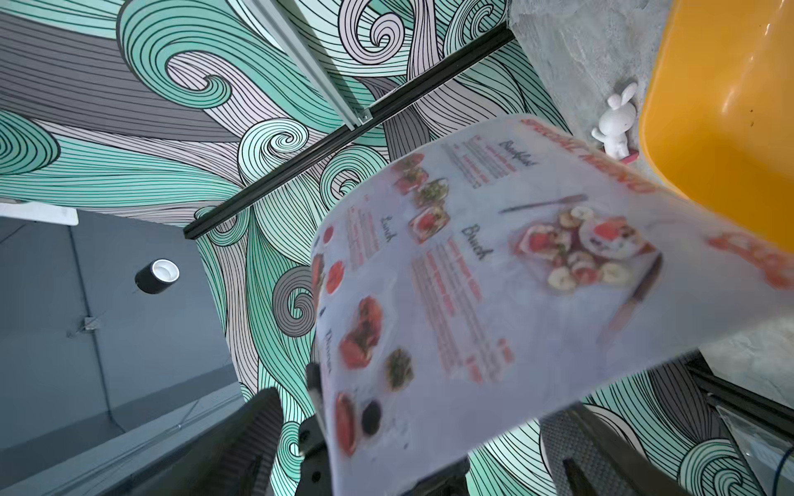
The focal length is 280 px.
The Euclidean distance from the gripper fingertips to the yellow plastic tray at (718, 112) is 386 millimetres.
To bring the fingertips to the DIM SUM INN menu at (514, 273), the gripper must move 33 millimetres to the right, 43 millimetres up and 10 millimetres forward.
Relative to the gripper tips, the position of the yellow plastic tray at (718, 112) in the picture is higher.
